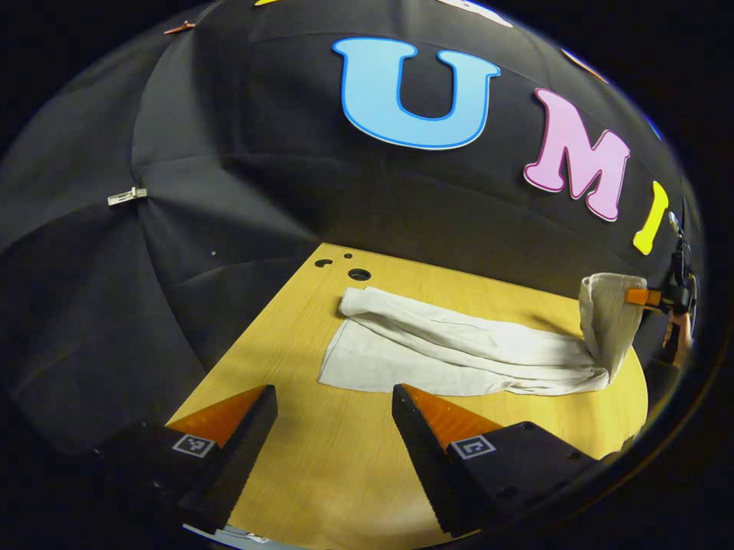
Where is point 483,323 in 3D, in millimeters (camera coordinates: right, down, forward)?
(244, 111, 459)

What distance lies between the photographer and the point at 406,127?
39.5 cm

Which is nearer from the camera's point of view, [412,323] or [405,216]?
[412,323]

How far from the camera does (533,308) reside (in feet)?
1.783

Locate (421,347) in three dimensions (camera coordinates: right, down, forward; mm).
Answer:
(92, 135, 379)

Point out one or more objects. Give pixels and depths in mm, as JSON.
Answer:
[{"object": "white trousers", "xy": [459, 351], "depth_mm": 380}, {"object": "yellow wooden table", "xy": [322, 459], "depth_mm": 203}]

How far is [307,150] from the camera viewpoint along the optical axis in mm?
463

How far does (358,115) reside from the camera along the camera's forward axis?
38.9 cm

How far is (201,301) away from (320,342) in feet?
1.417

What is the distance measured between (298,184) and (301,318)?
0.360 meters

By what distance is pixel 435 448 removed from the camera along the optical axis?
75 mm

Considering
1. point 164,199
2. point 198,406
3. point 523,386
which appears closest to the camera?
point 198,406

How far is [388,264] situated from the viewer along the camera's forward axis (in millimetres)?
642

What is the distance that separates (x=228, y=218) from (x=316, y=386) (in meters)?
0.510

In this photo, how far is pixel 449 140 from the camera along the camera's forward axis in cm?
39.8

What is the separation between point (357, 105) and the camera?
1.221 feet

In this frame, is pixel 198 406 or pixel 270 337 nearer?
pixel 198 406

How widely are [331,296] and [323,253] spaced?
200 millimetres
